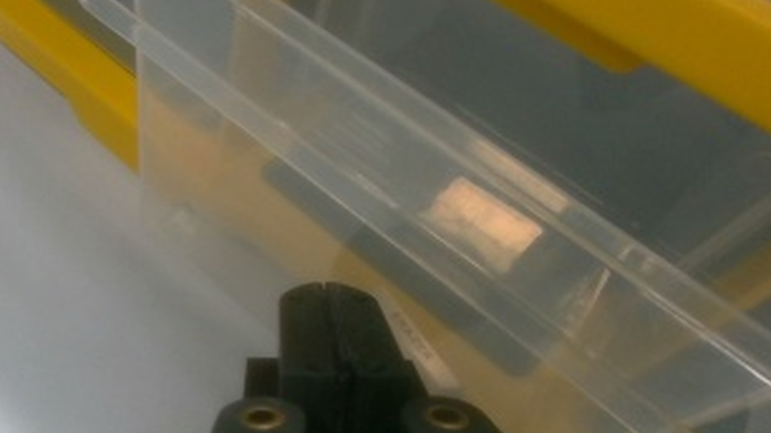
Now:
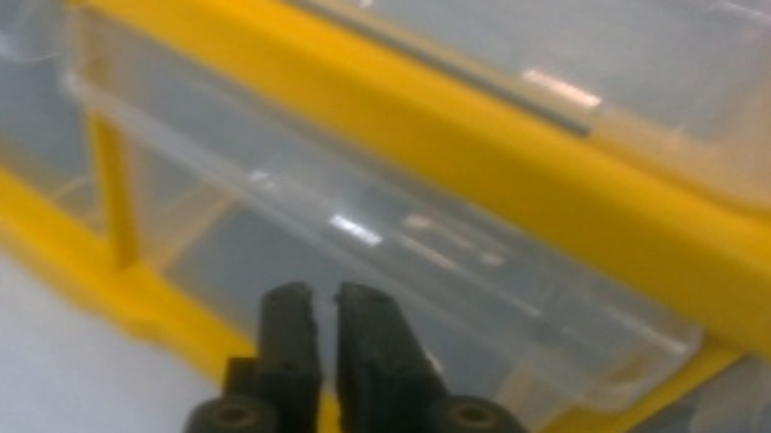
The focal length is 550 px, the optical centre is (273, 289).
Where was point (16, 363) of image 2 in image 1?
[108, 243]
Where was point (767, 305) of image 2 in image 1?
out of view
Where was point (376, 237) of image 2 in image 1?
moved
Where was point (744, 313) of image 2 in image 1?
out of view
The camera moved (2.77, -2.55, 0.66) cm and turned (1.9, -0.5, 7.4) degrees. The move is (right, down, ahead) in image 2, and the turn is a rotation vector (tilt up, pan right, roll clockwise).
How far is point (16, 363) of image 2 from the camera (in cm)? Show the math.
Match in image 1: (108, 243)
Lens distortion: small
Without the rotation = (108, 243) rotated by (-1.9, 0.5, -7.4) degrees = (110, 283)
Shift in x = 110 − 16 = 94 px
Pixels from centre = 110 − 273 = -163 px
Depth = (focal length × move right − pixels from centre × move ahead) ÷ shift = (550 × 2.77 − (-163) × 0.66) ÷ 94 = (1523.5 − (-107.58)) ÷ 94 = 1631.08 ÷ 94 = 17.4 cm
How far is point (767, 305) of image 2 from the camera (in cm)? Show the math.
Match in image 1: out of view, so can't triangulate
Depth ≈ 6.1 cm
